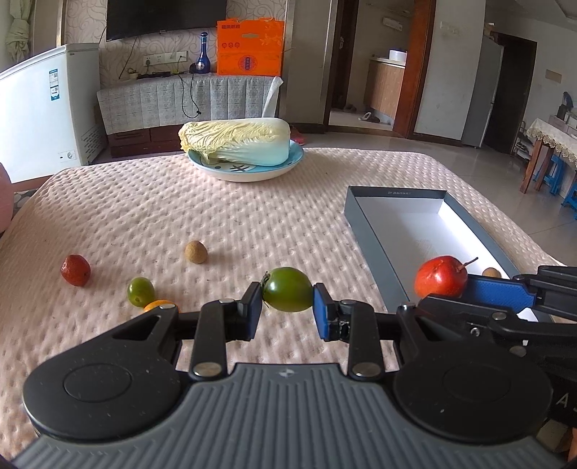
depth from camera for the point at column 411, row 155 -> 61.5 cm or so.
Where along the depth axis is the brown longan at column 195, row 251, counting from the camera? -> The camera is 26.0 cm from the brown longan at column 195, row 251.
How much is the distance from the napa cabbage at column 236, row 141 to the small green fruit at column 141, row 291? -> The distance is about 28.6 cm.
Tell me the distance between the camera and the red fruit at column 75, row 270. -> 20.7 cm from the camera.
